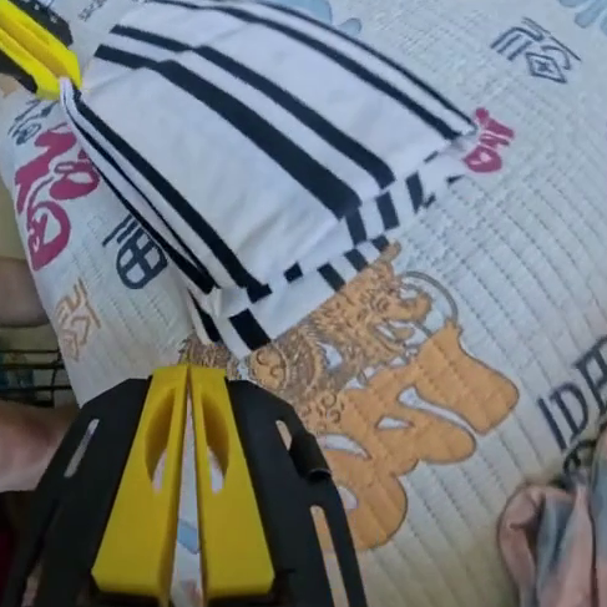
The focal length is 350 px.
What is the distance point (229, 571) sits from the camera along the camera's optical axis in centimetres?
5.1

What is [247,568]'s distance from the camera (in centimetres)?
5.3

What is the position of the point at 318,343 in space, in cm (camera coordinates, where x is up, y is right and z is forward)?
(-1.8, 0.7, 16.6)

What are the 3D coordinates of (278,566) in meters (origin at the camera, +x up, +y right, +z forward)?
(-0.049, -0.002, 0.055)

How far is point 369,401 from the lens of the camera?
0.156 metres

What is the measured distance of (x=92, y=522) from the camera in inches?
2.02

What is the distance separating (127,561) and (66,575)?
0.041 feet

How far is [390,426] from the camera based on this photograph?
0.520 ft

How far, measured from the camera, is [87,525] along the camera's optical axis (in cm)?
5.1

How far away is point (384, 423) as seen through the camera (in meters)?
0.155

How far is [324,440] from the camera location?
15.4 cm

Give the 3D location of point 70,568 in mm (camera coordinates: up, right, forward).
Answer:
(-48, -40, 41)

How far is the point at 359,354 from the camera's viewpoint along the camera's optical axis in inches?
6.35
